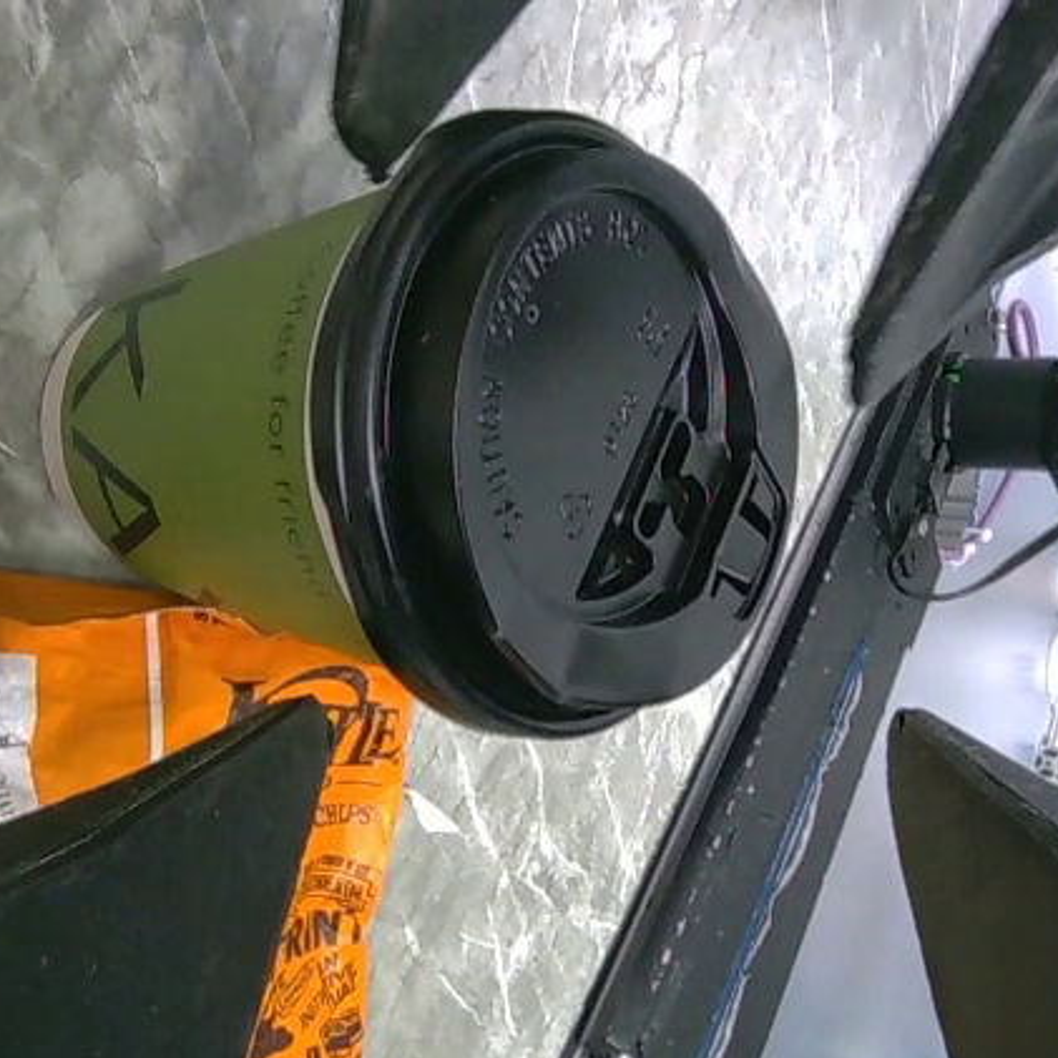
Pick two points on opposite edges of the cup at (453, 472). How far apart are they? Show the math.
Real span ≈ 8.0 cm
Opposite edges: (317, 217), (591, 729)
Span in pixels = √((591 − 317)² + (729 − 217)²) = 581 px
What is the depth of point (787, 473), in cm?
17.1
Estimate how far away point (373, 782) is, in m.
0.244
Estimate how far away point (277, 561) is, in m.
0.131
